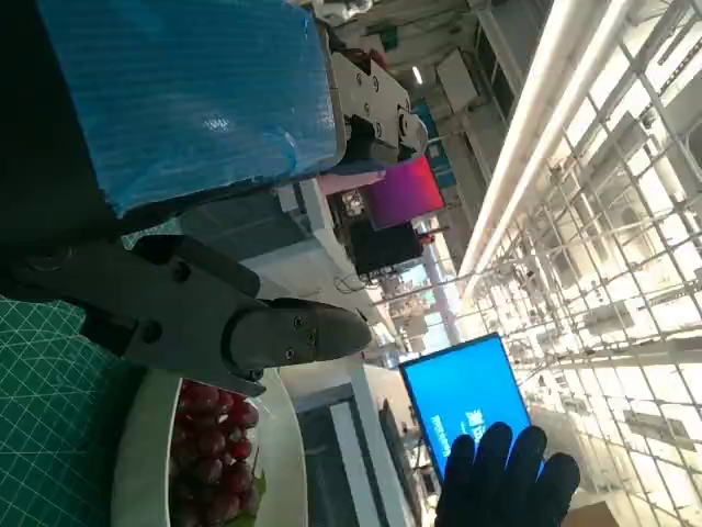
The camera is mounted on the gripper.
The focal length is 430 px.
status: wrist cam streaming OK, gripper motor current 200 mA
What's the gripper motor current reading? 200 mA
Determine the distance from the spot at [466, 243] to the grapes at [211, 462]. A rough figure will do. The distance separating the spot at [466, 243] and the grapes at [211, 462] is roughly 212 inches.
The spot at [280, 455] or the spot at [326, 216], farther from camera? Between the spot at [280, 455] and the spot at [326, 216], the object deeper in the scene is the spot at [326, 216].
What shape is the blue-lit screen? It's rectangular.
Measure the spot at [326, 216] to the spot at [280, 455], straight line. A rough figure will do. The vector from the spot at [326, 216] to the spot at [280, 455] has a length of 50 inches.
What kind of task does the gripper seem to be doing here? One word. Picking
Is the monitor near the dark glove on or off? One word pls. On
